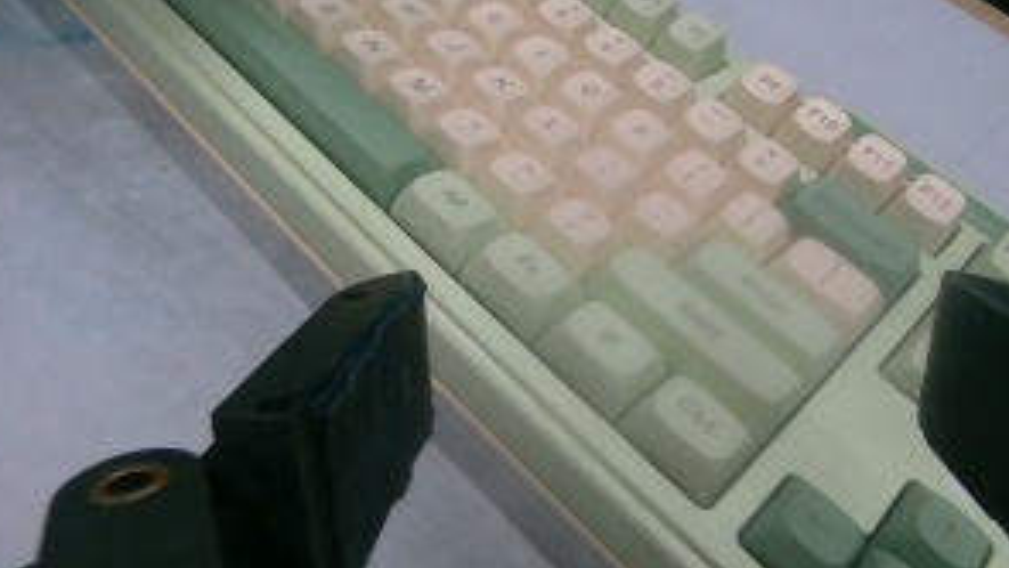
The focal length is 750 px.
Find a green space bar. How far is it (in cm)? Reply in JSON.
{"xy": [343, 121], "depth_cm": 17.0}
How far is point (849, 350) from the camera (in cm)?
17.2
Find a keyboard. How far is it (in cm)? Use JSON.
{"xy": [501, 124], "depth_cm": 18.9}
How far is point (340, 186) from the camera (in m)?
0.167
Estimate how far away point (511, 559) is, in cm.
14.4
